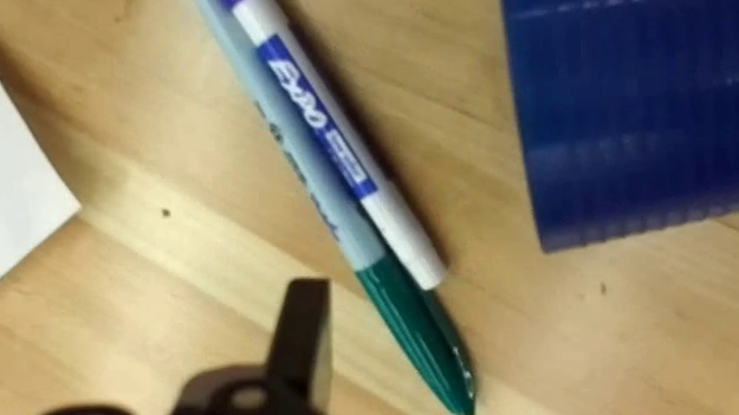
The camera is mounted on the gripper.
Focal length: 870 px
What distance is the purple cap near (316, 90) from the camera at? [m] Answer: It's 0.224 m away.
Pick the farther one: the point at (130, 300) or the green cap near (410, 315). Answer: The point at (130, 300) is further.
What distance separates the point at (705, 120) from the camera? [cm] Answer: 13.8 cm.
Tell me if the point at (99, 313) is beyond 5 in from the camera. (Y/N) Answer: Y
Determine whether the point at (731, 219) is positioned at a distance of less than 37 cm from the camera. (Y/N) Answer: Y
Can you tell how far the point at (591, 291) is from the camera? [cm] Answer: The depth is 23.0 cm.
